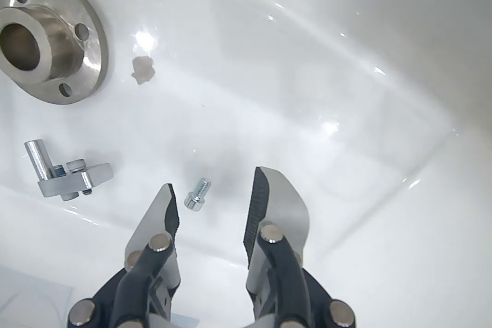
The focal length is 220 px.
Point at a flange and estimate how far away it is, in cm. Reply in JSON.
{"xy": [46, 50], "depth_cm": 9.6}
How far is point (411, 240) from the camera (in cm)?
18.7
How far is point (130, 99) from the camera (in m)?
0.126
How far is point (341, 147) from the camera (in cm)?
14.0
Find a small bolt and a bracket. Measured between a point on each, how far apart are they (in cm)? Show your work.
Small bolt: pixel (197, 193), depth ≈ 16.0 cm
Bracket: pixel (68, 178), depth ≈ 13.9 cm
Offset in the image plane ≈ 7.9 cm
Depth offset = 16.0 − 13.9 = 2.1 cm
Distance = √(offset in the image plane² + depth offset²) = √(7.9² + 2.1²) = 8.2 cm
